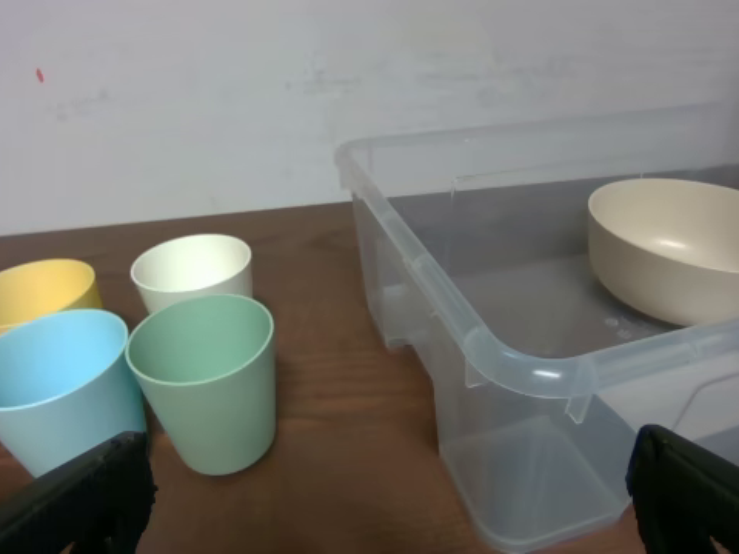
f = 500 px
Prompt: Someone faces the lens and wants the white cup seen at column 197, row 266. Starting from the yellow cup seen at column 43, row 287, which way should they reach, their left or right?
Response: left

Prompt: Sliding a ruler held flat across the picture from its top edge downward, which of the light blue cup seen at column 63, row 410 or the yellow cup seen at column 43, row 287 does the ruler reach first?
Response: the yellow cup

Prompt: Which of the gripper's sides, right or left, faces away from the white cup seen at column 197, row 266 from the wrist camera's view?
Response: right

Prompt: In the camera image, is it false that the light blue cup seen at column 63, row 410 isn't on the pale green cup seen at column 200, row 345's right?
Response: no

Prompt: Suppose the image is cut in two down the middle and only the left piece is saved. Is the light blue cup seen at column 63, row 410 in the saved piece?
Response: yes

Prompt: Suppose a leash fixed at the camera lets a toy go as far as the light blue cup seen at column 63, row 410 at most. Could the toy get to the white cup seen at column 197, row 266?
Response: no

